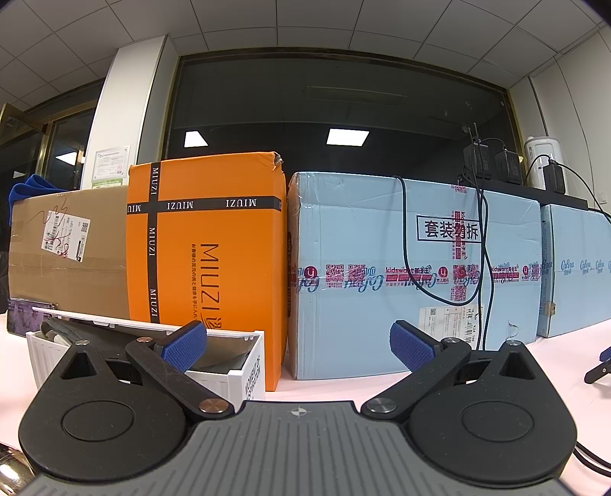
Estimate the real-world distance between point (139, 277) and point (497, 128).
3404 millimeters.
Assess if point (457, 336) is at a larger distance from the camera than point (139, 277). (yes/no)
Yes.
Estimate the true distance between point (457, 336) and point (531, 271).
210 millimeters.
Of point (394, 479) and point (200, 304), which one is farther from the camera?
Point (200, 304).
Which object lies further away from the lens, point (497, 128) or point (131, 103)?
Point (497, 128).
